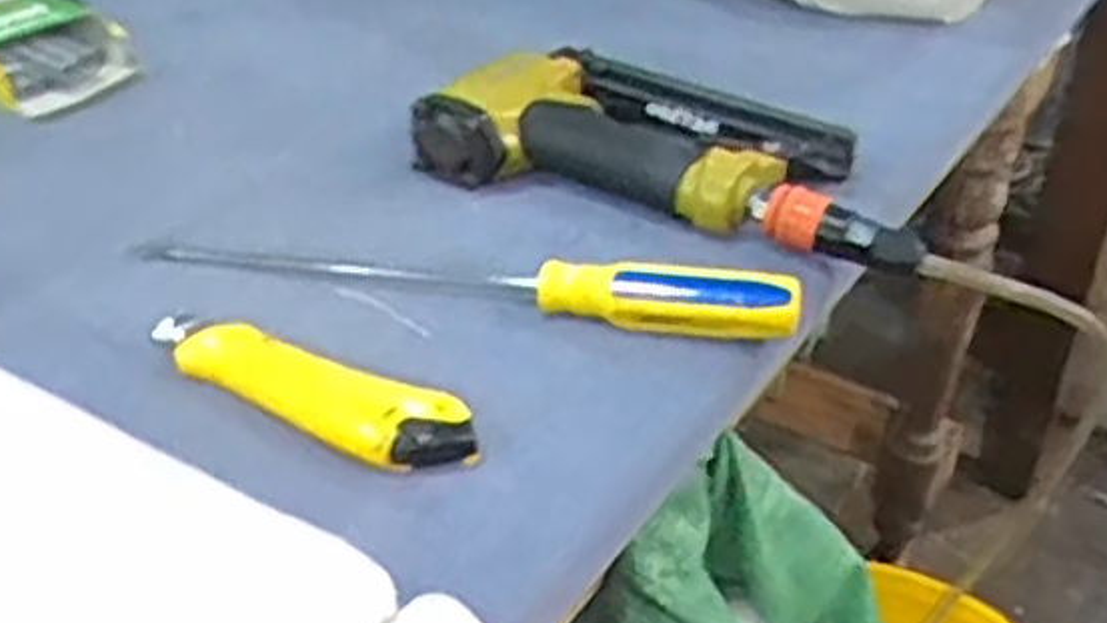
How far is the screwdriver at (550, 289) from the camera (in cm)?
56.0
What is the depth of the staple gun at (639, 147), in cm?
66.7
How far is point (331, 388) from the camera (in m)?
0.498
